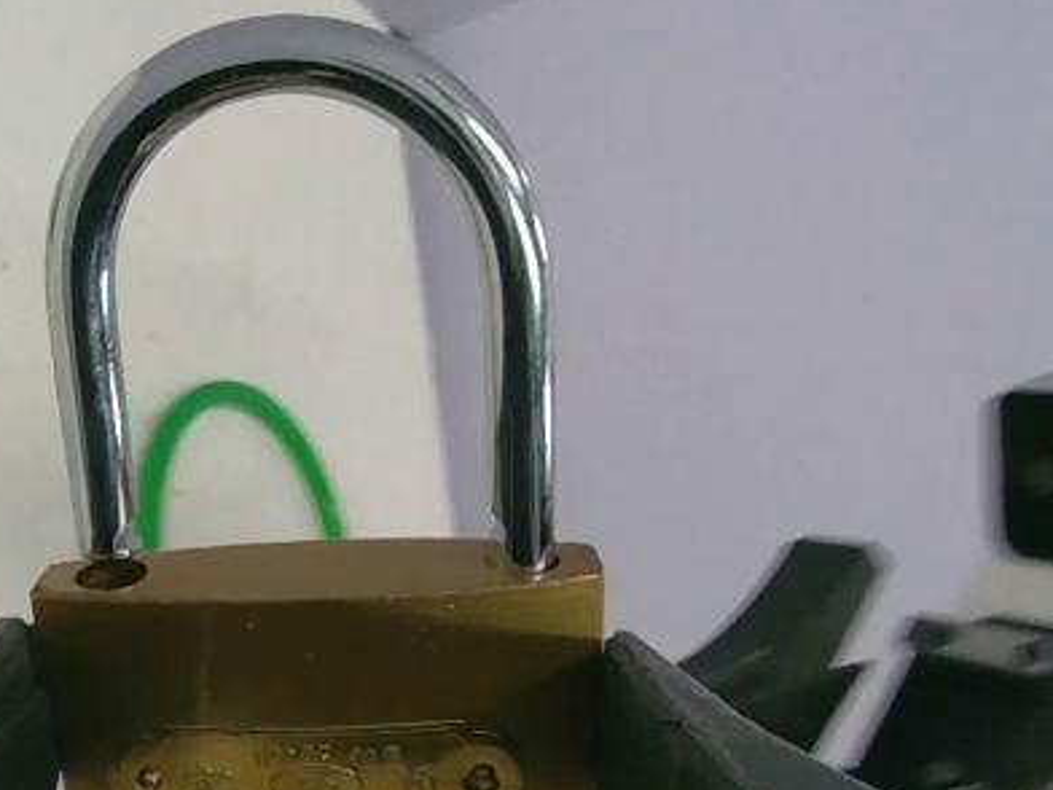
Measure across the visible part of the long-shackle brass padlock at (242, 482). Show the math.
True size ≈ 5.4 cm
Endpoints: (73, 482), (549, 482)
Size in pixels = 549 - 73 = 476 px
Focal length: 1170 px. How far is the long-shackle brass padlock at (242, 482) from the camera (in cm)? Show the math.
Distance from the camera = focal length · true size / size in pixels = 1170 · 5.4 / 476 = 13.3 cm
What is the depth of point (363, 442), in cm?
71.7
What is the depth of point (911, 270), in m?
0.743
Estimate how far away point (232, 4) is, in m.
0.657
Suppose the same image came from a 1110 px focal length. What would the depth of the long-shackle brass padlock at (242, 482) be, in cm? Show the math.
Distance from the camera = focal length · true size / size in pixels = 1110 · 5.4 / 476 = 12.6 cm
